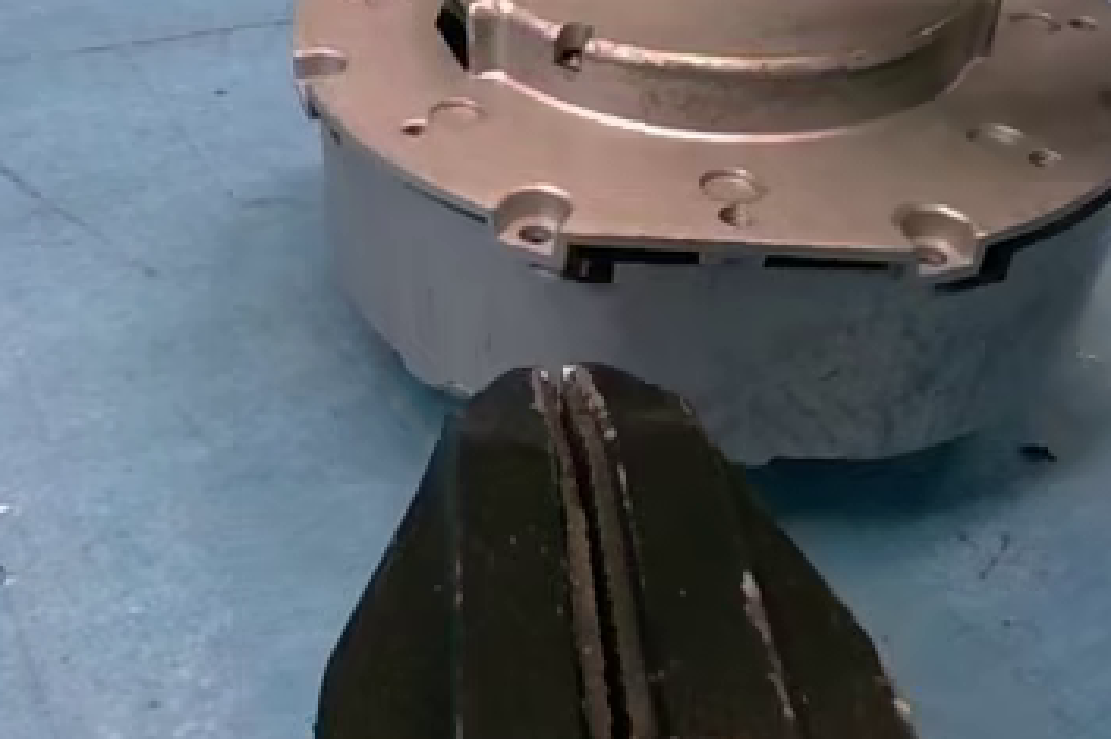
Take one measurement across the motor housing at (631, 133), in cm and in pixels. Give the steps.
True size ≈ 8.7 cm
Endpoints: (293, 54), (1109, 245)
Apparent size = √((1109 − 293)² + (245 − 54)²) = 838 px
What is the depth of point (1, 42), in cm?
22.7
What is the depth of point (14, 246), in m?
0.18
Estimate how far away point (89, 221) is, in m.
0.18
